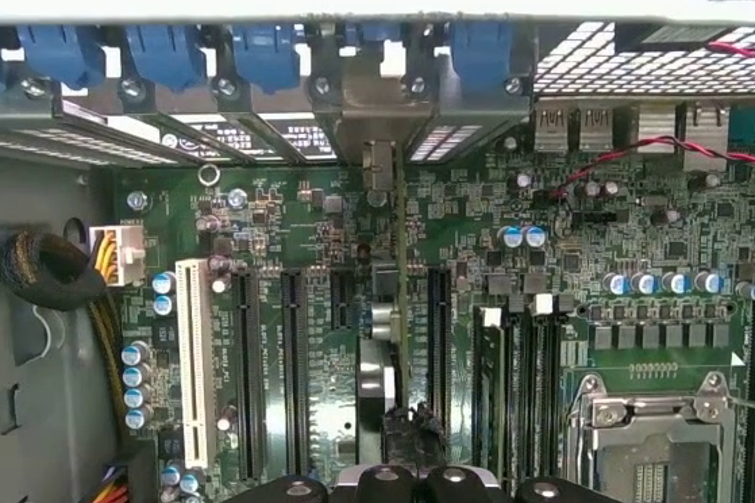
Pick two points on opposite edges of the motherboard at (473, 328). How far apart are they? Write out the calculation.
Real span ≈ 27.4 cm
Opposite edges: (122, 316), (753, 338)
Span in the image = √((753 − 122)² + (338 − 316)²) = 631 px
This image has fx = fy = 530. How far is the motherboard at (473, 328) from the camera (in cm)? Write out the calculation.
Distance from the camera = focal length × real span ÷ span in the image = 530 × 27.4 ÷ 631 = 23.0 cm
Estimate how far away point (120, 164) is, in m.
0.207
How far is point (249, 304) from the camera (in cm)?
22.2
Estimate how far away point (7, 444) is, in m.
0.166
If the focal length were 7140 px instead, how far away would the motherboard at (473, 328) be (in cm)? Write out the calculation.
Distance from the camera = focal length × real span ÷ span in the image = 7140 × 27.4 ÷ 631 = 310.0 cm
